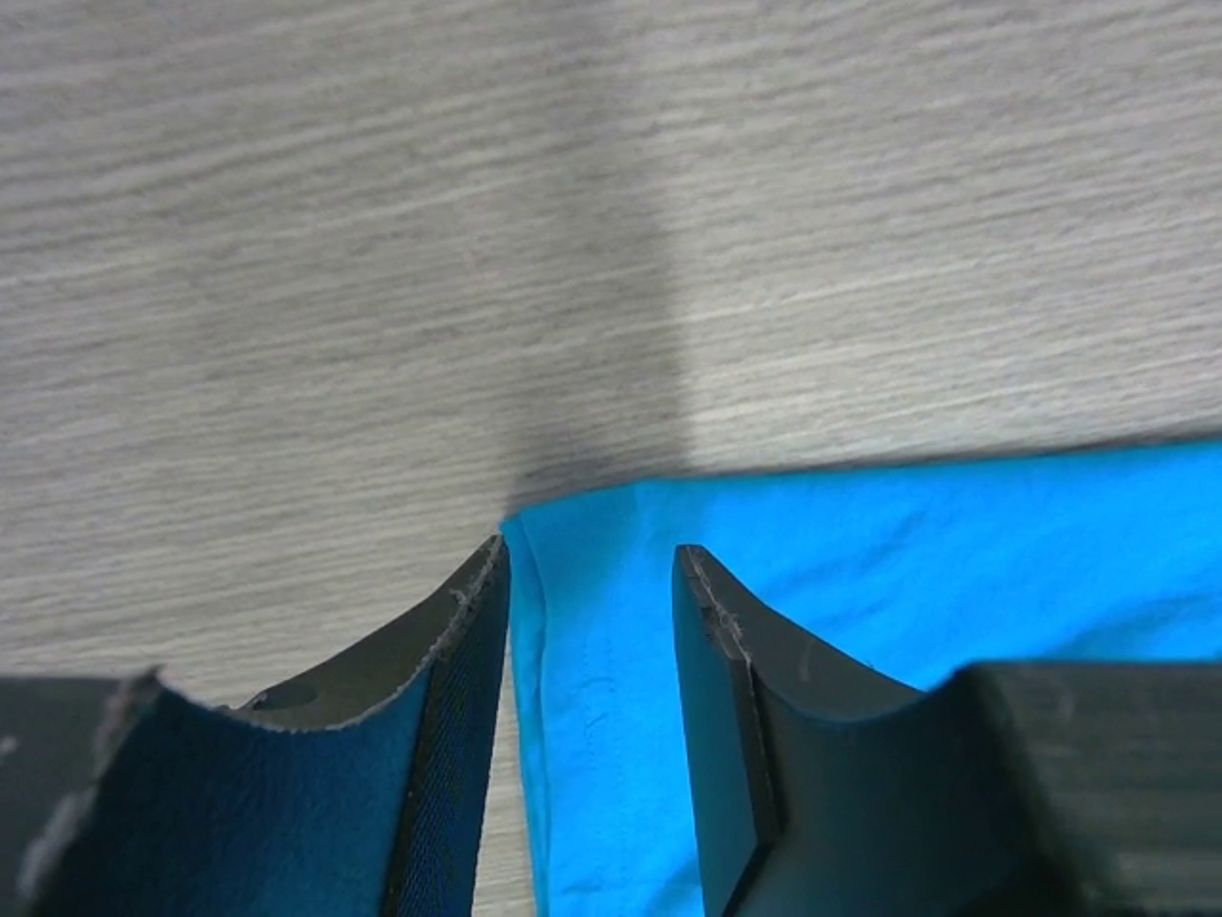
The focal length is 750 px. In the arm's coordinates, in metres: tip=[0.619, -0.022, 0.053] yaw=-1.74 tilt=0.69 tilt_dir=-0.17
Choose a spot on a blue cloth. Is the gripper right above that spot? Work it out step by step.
Blue cloth: at (936, 568)
Where the gripper would land: (597, 520)
Offset right in the picture ≈ 0.080 m
Offset up in the picture ≈ -0.013 m
Picture right, in the arm's axes = (cos(yaw), sin(yaw)) = (cos(-1.74), sin(-1.74)) = (-0.168, -0.986)
Picture up, in the arm's axes = (-sin(yaw), cos(yaw)) = (0.986, -0.168)
Move = offset right · picture right + offset up · picture up = 0.080 · (-0.168, -0.986) + (-0.013) · (0.986, -0.168) = (-0.026, -0.077) m
Target = tip + move = (0.619, -0.022) + (-0.026, -0.077) = (0.593, -0.099) m
Distance to move = √((-0.026)² + (-0.077)²) = 0.081 m
Lined up (within 0.02 m)? 0.081 ≥ 0.02, so no
